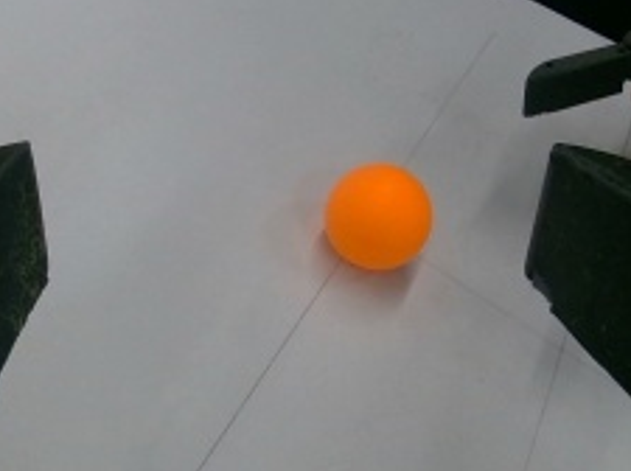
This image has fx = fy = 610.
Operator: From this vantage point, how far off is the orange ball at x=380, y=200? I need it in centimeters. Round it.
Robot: about 22 centimeters
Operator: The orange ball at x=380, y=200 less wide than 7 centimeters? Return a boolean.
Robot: true
